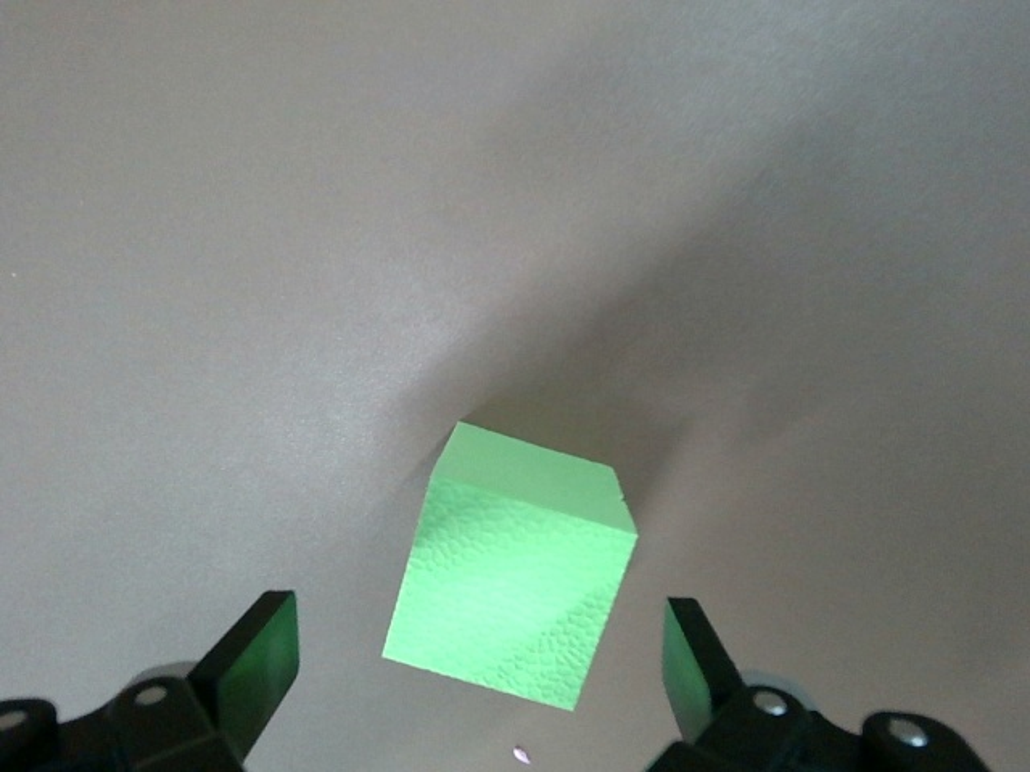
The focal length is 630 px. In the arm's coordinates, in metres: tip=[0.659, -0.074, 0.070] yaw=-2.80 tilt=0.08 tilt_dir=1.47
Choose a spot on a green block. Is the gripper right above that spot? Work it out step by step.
Green block: pixel (527, 534)
Where the gripper would land: (486, 596)
Gap right in the image ≈ 0.012 m
Gap up in the image ≈ 0.019 m
Image right, in the arm's axes = (cos(yaw), sin(yaw)) = (cos(-2.80), sin(-2.80)) = (-0.942, -0.335)
Image up, in the arm's axes = (-sin(yaw), cos(yaw)) = (0.335, -0.942)
Move = gap right × image right + gap up × image up = 0.012 × (-0.942, -0.335) + 0.019 × (0.335, -0.942) = (-0.005, -0.022) m
Goal = tip + move = (0.659, -0.074) + (-0.005, -0.022) = (0.654, -0.096) m
Length of the move = √((-0.005)² + (-0.022)²) = 0.023 m
Lined up (within 0.02 m)? 0.023 ≥ 0.02, so no
